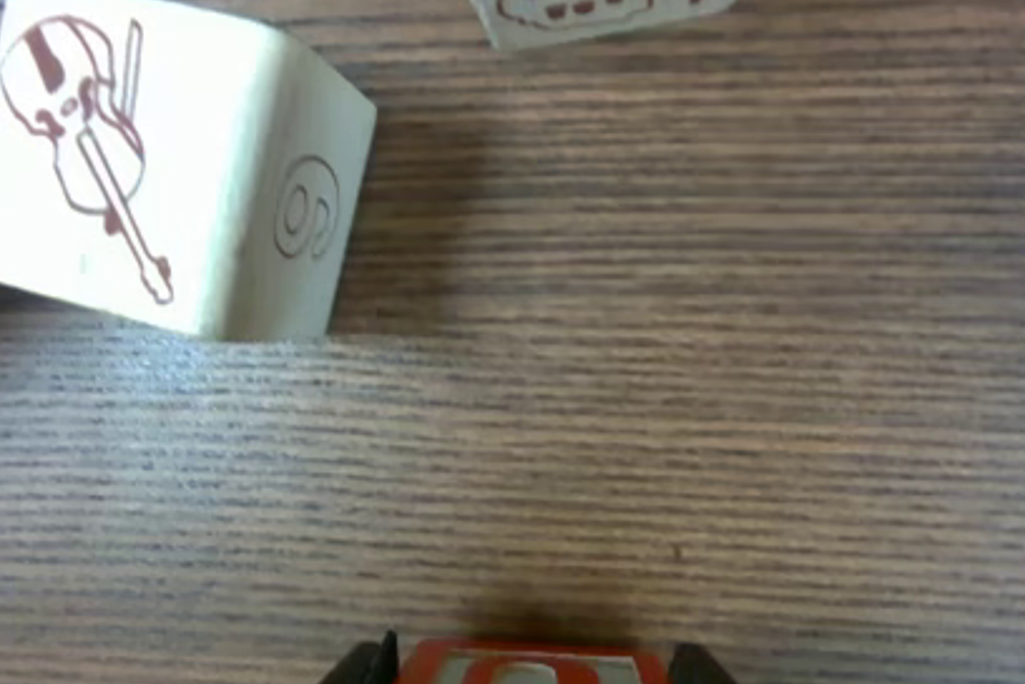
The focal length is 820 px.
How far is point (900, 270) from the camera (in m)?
0.097
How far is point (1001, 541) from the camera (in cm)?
9.8
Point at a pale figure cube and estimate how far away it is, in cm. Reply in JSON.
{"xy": [177, 129], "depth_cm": 7.6}
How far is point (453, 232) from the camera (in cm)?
10.4
